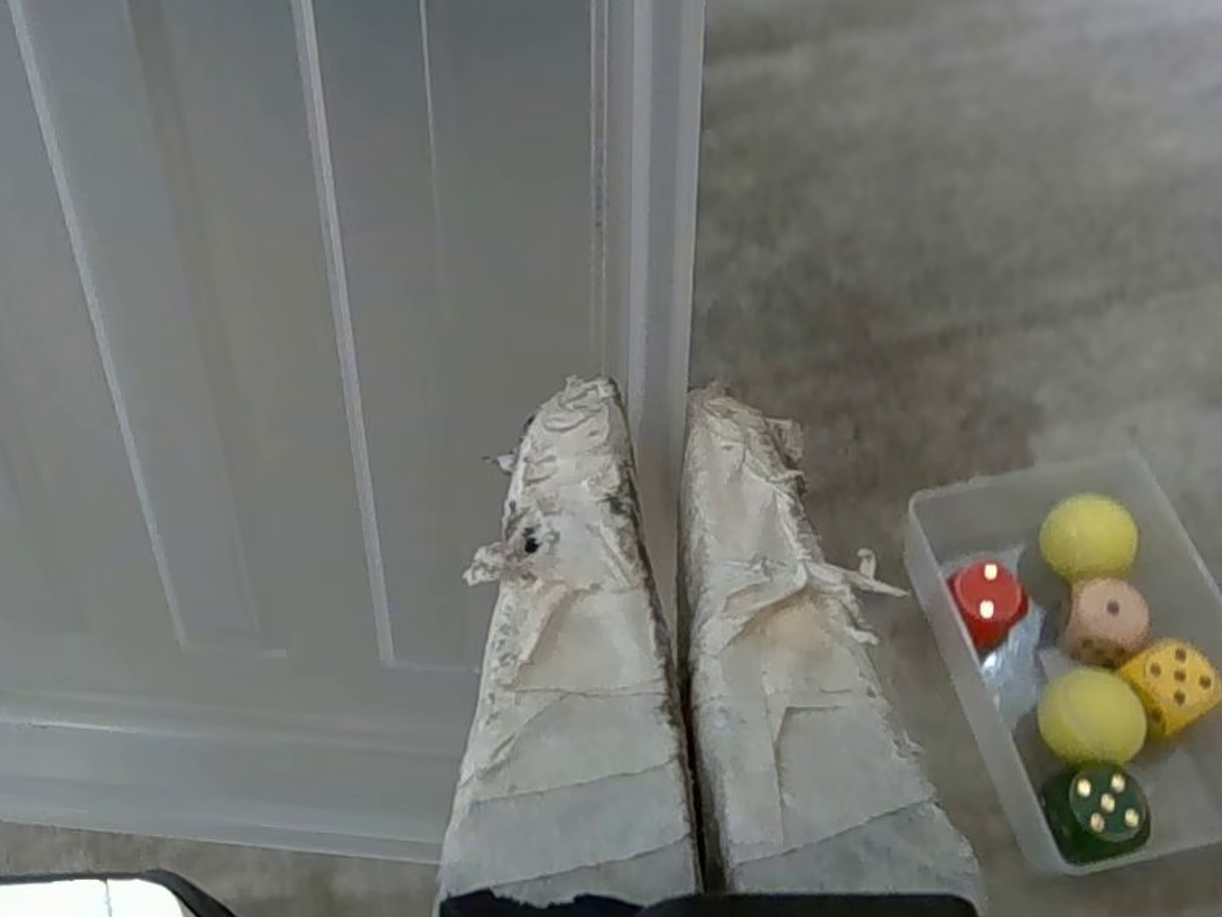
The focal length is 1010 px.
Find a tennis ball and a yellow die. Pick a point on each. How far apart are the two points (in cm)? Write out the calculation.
Tennis ball: pixel (1090, 704), depth ≈ 65.4 cm
Yellow die: pixel (1172, 678), depth ≈ 66.0 cm
Gap in the image plane ≈ 6.0 cm
Depth gap = 66.0 − 65.4 = 0.6 cm
Total distance = √(gap in the image plane² + depth gap²) = √(6.0² + 0.6²) = 6.0 cm
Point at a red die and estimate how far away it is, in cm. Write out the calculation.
Location: (992, 603)
Edges: (972, 563), (1007, 634)
Apparent size = √((1007 − 972)² + (634 − 563)²) = 79 px
Physical size ≈ 5.3 cm
Distance from the camera = focal length × physical size / apparent size = 1010 × 5.3 / 79 = 67.8 cm
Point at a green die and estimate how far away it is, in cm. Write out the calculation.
Location: (1096, 805)
Edges: (1051, 826), (1144, 795)
Apparent size = √((1144 − 1051)² + (826 − 795)²) = 98 px
Physical size ≈ 6.0 cm
Distance from the camera = focal length × physical size / apparent size = 1010 × 6.0 / 98 = 61.8 cm
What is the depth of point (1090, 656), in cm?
69.3
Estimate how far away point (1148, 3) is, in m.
1.091
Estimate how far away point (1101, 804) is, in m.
0.626
